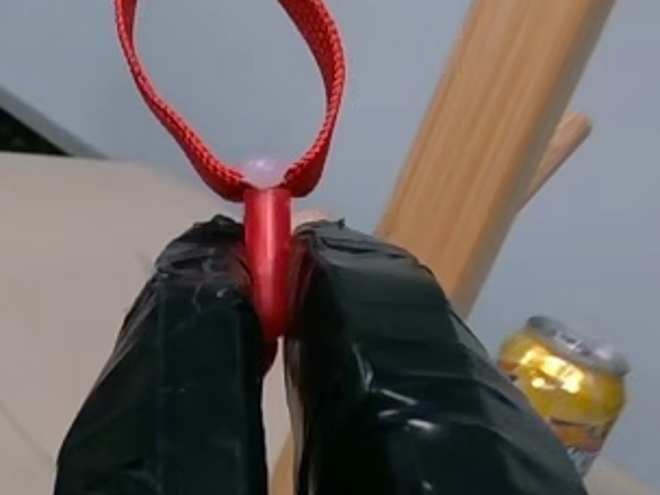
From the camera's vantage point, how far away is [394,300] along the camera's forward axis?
7.8cm

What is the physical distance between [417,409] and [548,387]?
0.379 m

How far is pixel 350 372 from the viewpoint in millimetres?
69

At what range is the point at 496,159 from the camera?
16.0cm

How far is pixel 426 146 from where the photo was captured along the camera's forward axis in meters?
0.166

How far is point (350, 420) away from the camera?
0.068 meters

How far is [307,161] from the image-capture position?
101mm

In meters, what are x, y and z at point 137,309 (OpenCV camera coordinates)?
(-0.018, 0.006, 0.080)

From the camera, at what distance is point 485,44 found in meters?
0.160

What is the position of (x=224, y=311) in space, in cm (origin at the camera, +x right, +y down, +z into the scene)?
(-0.9, 0.6, 7.5)

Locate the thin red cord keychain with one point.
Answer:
(235, 27)

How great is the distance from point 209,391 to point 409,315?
0.020 meters

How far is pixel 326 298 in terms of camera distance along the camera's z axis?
78 mm
